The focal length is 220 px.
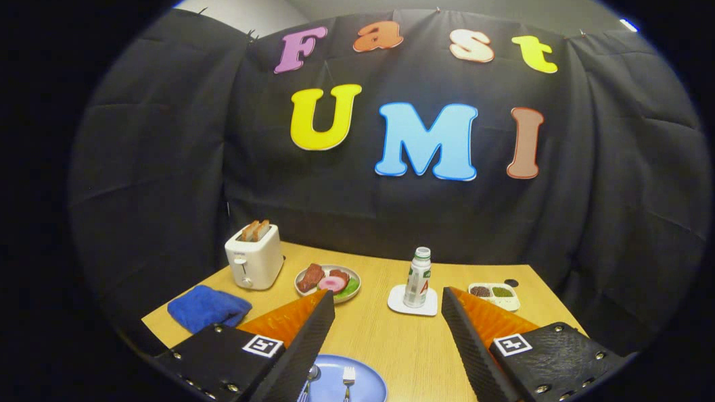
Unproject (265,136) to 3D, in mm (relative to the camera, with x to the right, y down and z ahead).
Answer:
(-322, -249, 689)

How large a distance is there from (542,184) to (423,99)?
42.9 cm

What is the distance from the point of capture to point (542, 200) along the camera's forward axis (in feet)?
1.524

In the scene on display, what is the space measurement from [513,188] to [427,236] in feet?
0.954

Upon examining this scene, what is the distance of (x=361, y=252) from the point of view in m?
0.657

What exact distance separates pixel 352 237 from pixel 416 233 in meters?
0.189

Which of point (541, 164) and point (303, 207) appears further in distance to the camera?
point (303, 207)

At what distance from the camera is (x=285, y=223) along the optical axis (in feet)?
2.357

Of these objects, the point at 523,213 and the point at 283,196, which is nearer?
the point at 523,213

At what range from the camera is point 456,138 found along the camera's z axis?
1.666 feet

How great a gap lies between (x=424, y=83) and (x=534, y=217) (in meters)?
0.539

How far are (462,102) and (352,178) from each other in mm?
390

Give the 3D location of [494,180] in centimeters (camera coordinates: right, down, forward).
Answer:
(35.5, -6.4, 50.1)

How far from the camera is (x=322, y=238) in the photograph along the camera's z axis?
68.6cm

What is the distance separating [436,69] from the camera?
1.608 ft

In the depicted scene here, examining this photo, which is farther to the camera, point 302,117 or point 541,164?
point 302,117

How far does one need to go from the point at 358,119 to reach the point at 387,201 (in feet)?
0.915

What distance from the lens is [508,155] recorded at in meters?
0.474

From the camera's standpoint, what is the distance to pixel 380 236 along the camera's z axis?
0.627 m

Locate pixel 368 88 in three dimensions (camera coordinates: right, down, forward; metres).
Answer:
(0.019, -0.368, 0.560)

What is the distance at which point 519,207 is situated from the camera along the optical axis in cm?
49.3
